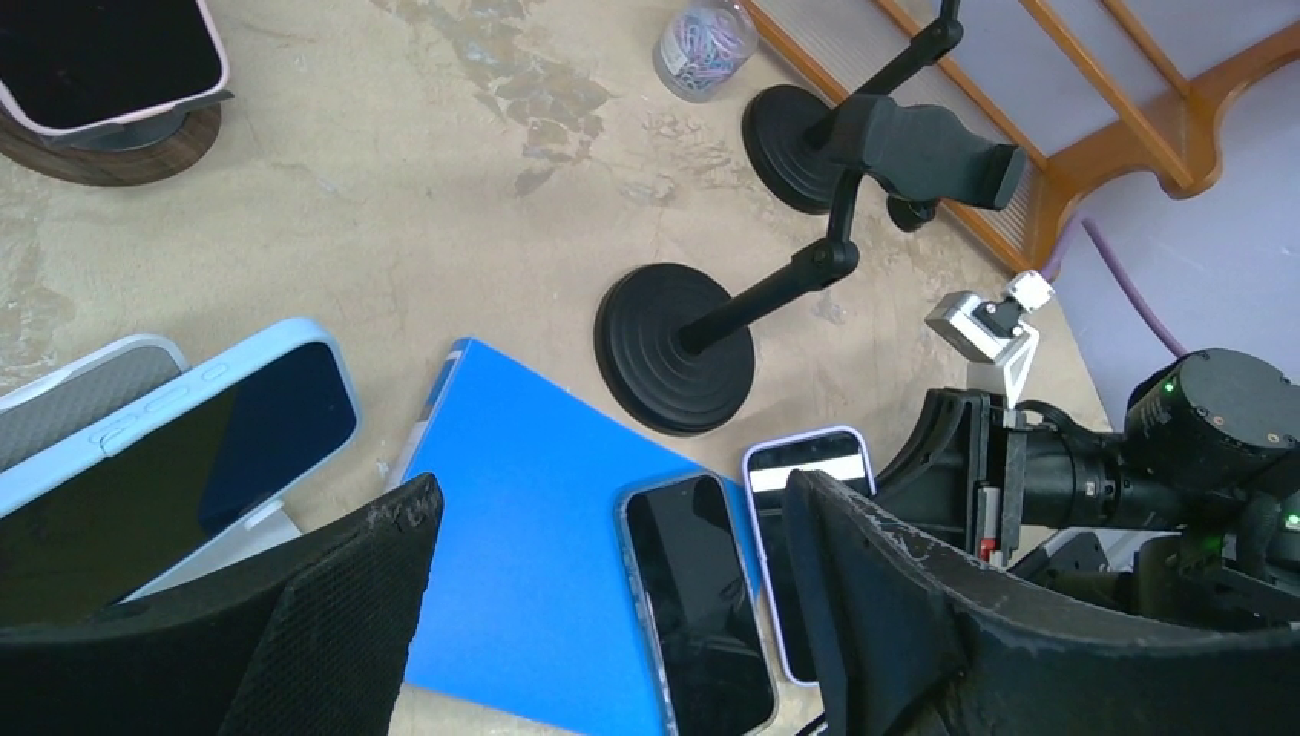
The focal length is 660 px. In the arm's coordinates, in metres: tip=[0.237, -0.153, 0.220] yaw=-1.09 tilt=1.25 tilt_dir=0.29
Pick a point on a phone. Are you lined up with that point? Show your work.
Phone: at (692, 598)
Going straight down, the gripper lands at: (432, 560)
Gap right in the image ≈ 0.142 m
Gap up in the image ≈ -0.015 m
Image right, in the arm's axes = (cos(yaw), sin(yaw)) = (cos(-1.09), sin(-1.09)) = (0.462, -0.887)
Image up, in the arm's axes = (-sin(yaw), cos(yaw)) = (0.887, 0.462)
Move = gap right × image right + gap up × image up = 0.142 × (0.462, -0.887) + (-0.015) × (0.887, 0.462) = (0.052, -0.133) m
Goal = tip + move = (0.237, -0.153) + (0.052, -0.133) = (0.289, -0.286) m
Length of the move = √(0.052² + (-0.133)²) = 0.143 m
Lined up (within 0.02 m)? 0.143 ≥ 0.02, so no
